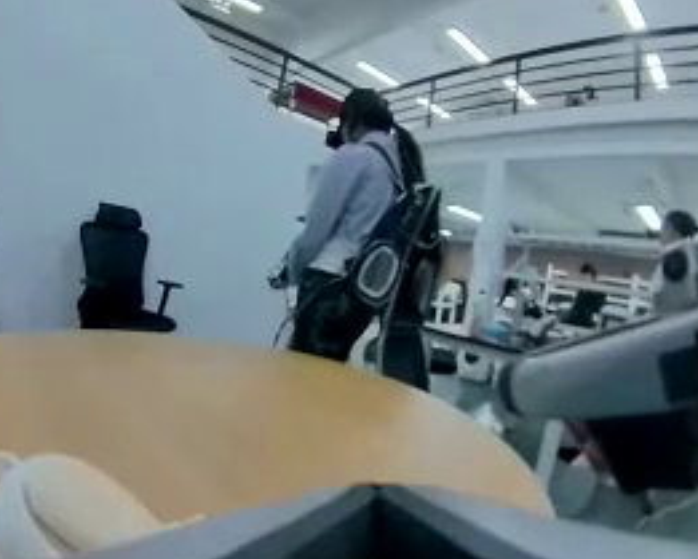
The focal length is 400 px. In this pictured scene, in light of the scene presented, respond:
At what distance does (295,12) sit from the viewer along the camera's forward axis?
19.986 feet

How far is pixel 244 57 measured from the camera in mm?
4492

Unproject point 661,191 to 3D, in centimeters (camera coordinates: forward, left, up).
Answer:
(335.2, -309.0, 89.3)

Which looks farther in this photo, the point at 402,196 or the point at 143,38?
the point at 143,38

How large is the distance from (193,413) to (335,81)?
5.340 m

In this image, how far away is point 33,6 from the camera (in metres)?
1.848

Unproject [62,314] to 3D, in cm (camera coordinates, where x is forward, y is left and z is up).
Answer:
(221.8, 179.2, -21.0)

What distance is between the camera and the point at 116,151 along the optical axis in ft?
7.775

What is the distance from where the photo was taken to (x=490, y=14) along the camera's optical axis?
16.004 feet

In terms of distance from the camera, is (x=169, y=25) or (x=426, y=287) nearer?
(x=426, y=287)

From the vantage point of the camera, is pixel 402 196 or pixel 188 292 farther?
pixel 188 292

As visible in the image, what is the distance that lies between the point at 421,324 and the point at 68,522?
115.3 centimetres

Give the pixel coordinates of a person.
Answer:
(359, 239)

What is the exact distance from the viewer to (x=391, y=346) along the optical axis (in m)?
1.219

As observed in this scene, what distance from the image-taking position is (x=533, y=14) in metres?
4.645

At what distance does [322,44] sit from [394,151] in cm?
617.8

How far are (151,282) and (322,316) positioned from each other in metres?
1.934

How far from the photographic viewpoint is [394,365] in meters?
1.232
